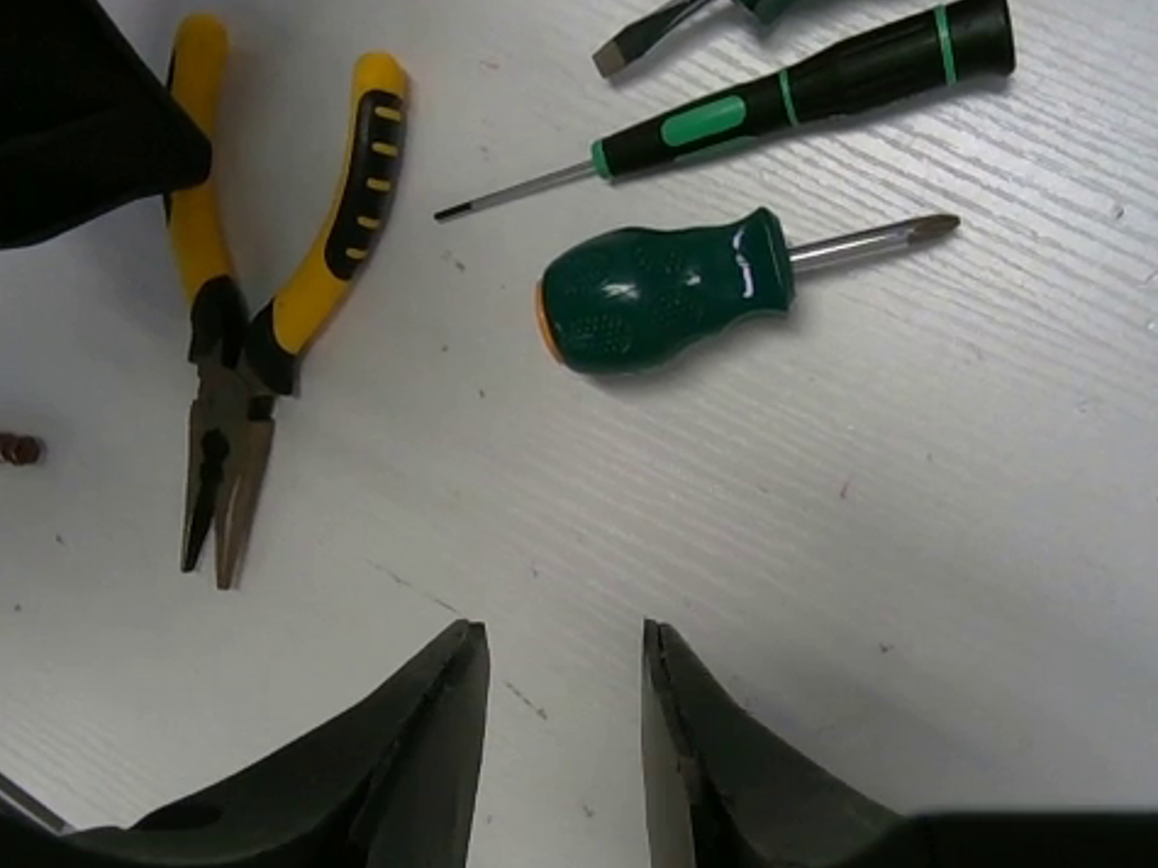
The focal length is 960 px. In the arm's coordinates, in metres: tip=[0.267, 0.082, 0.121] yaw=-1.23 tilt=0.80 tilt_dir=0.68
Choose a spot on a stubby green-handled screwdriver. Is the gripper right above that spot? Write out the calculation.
Stubby green-handled screwdriver: pixel (632, 296)
Going straight down, the gripper lands at: (714, 542)
Offset right in the picture ≈ -0.013 m
Offset up in the picture ≈ 0.061 m
Picture right, in the arm's axes = (cos(yaw), sin(yaw)) = (cos(-1.23), sin(-1.23)) = (0.334, -0.942)
Picture up, in the arm's axes = (-sin(yaw), cos(yaw)) = (0.942, 0.334)
Move = offset right × picture right + offset up × picture up = -0.013 × (0.334, -0.942) + 0.061 × (0.942, 0.334) = (0.053, 0.033) m
Target = tip + move = (0.267, 0.082) + (0.053, 0.033) = (0.320, 0.115) m
Length of the move = √(0.053² + 0.033²) = 0.062 m
Lined up (within 0.02 m)? 0.062 ≥ 0.02, so no
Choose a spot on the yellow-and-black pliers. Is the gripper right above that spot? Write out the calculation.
Yellow-and-black pliers: pixel (247, 357)
Going straight down, the gripper lands at: (714, 542)
Offset right in the picture ≈ -0.137 m
Offset up in the picture ≈ 0.048 m
Picture right, in the arm's axes = (cos(yaw), sin(yaw)) = (cos(-1.23), sin(-1.23)) = (0.334, -0.942)
Picture up, in the arm's axes = (-sin(yaw), cos(yaw)) = (0.942, 0.334)
Move = offset right × picture right + offset up × picture up = -0.137 × (0.334, -0.942) + 0.048 × (0.942, 0.334) = (-0.001, 0.145) m
Target = tip + move = (0.267, 0.082) + (-0.001, 0.145) = (0.266, 0.227) m
Length of the move = √((-0.001)² + 0.145²) = 0.145 m
Lined up (within 0.02 m)? 0.145 ≥ 0.02, so no
